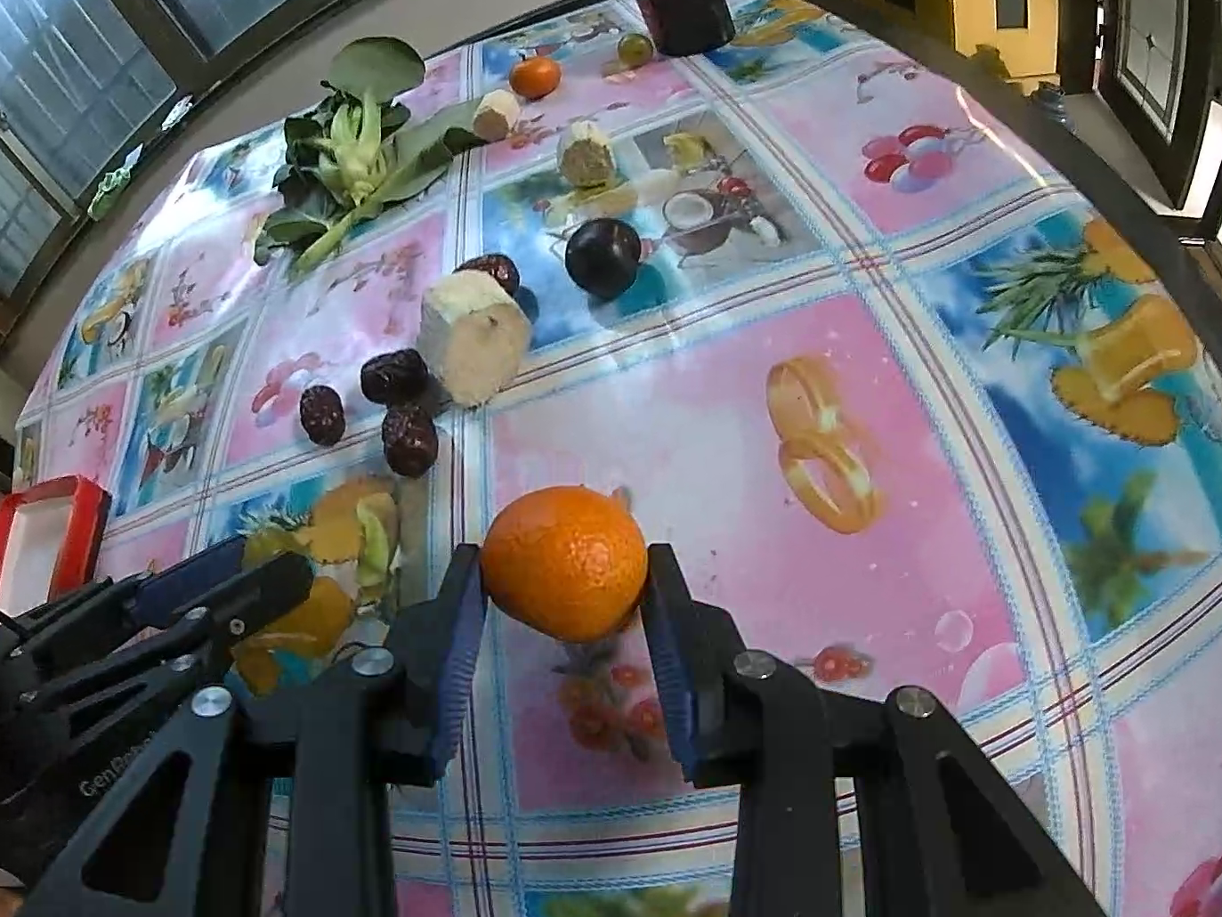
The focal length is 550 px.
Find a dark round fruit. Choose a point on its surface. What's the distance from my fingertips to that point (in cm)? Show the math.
Where the fingertips would meet: pixel (564, 575), depth ≈ 12.9 cm
Dark round fruit: pixel (602, 248), depth ≈ 16.3 cm
Forward = object depth - fingertip depth = 16.3 - 12.9 = 3.4 cm
Right of the fingertips ≈ 1.2 cm
Down from the fingertips ≈ -9.1 cm
Distance = √(forward² + right² + down²) = √(3.4² + 1.2² + (-9.1)²) = 9.8 cm
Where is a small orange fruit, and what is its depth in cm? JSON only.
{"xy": [533, 76], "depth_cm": 28.2}
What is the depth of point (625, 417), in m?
0.150
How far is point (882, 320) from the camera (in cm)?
13.3
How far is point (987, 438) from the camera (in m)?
0.105
